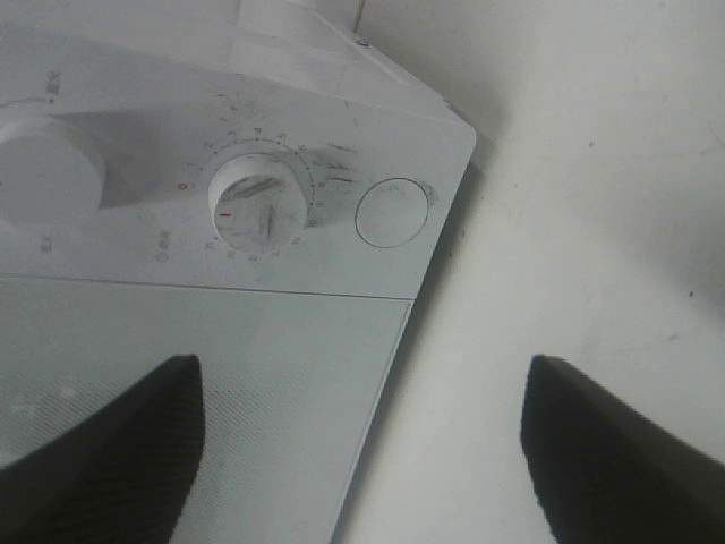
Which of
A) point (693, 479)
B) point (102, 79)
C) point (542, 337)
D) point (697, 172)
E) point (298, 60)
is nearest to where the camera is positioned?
point (693, 479)

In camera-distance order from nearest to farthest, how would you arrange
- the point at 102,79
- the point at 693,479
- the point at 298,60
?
the point at 693,479, the point at 102,79, the point at 298,60

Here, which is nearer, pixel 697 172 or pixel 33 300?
pixel 697 172

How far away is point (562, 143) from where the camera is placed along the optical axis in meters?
0.227

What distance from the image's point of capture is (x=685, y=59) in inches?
7.10

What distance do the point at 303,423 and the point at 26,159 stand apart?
0.192 metres

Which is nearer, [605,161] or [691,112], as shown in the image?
[691,112]

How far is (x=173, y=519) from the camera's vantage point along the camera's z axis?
10.6 centimetres

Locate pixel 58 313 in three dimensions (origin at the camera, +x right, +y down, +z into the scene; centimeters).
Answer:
(-12.4, 2.6, 23.3)

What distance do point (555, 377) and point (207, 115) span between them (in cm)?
15.8

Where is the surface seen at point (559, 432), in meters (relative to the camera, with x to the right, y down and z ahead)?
(0.036, 0.033, 0.103)

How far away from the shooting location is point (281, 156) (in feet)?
0.744

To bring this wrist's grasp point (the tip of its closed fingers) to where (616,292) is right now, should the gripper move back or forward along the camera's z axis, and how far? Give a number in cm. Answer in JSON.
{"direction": "forward", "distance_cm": 7.5}

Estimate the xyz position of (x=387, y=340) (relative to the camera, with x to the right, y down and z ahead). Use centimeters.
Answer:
(1.4, 4.7, 29.6)

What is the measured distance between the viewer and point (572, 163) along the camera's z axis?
221mm

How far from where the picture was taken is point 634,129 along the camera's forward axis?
0.196 meters

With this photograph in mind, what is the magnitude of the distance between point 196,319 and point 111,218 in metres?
0.060

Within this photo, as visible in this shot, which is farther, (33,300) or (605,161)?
(33,300)

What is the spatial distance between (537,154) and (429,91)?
7.7 centimetres

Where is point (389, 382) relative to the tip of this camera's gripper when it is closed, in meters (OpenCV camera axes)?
(0.016, 0.049, 0.223)

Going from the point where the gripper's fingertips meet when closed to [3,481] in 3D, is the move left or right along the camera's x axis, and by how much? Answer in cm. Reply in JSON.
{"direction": "left", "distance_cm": 4.5}

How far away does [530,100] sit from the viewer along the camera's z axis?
249 mm

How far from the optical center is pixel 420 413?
30.6 cm

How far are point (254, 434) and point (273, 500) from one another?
5.6 cm

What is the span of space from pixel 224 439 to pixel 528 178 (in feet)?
0.660

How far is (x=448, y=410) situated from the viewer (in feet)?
0.928

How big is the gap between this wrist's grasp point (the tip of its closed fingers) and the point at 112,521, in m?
0.054
